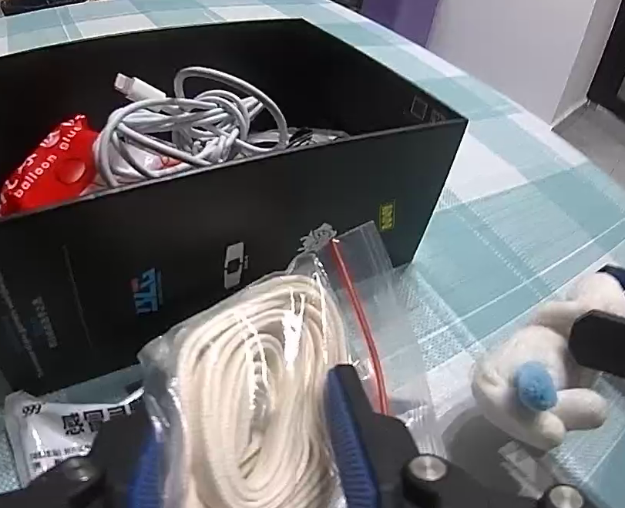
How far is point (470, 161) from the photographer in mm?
303

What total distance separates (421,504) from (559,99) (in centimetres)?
153.9

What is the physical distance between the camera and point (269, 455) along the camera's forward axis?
0.104 metres

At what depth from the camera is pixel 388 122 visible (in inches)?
7.91

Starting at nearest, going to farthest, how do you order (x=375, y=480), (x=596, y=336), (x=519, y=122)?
1. (x=375, y=480)
2. (x=596, y=336)
3. (x=519, y=122)

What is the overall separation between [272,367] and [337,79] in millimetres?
154

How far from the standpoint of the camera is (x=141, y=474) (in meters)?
0.075

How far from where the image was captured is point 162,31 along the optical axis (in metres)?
0.192

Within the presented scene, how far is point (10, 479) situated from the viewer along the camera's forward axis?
11.1 cm

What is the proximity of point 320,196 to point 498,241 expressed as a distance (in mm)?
138

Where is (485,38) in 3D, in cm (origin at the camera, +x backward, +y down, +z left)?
(-135.2, -69.1, -57.7)

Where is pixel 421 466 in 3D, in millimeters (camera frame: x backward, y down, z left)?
(-77, 38, -20)

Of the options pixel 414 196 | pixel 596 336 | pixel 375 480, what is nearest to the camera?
pixel 375 480

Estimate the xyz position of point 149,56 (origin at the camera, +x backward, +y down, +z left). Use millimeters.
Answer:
(-195, -92, 73)

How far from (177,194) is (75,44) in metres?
0.115

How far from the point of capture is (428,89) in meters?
0.386

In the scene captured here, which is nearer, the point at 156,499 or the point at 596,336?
the point at 156,499

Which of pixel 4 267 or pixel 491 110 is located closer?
pixel 4 267

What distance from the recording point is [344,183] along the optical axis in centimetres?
15.0

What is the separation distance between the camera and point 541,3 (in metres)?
1.167

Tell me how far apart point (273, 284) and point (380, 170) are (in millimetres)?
57

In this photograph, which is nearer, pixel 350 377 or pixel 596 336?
pixel 350 377
